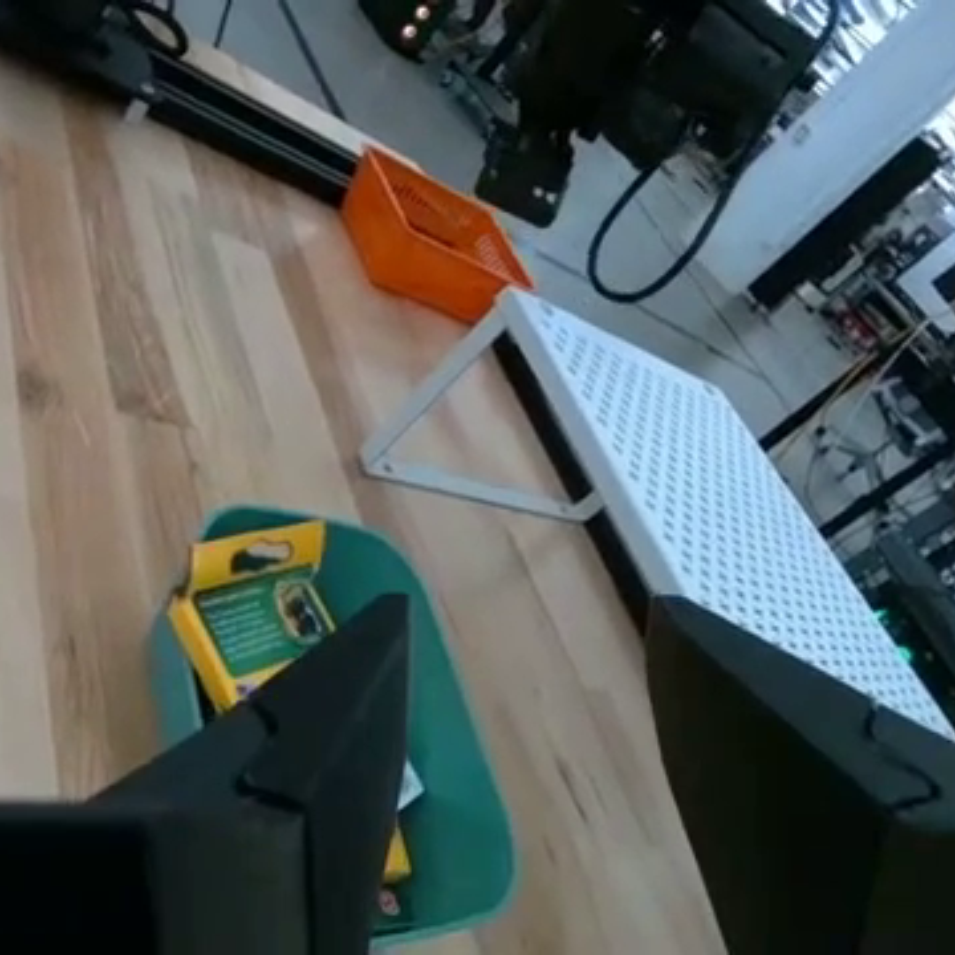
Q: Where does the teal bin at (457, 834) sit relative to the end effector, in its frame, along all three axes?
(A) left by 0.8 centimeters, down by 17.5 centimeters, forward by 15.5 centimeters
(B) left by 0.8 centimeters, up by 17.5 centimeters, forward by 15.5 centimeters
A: A
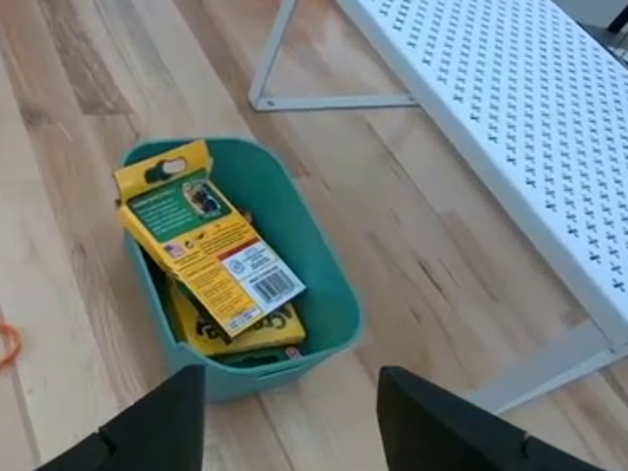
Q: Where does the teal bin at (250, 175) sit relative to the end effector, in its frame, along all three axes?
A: left by 0.6 centimeters, up by 0.4 centimeters, forward by 26.6 centimeters
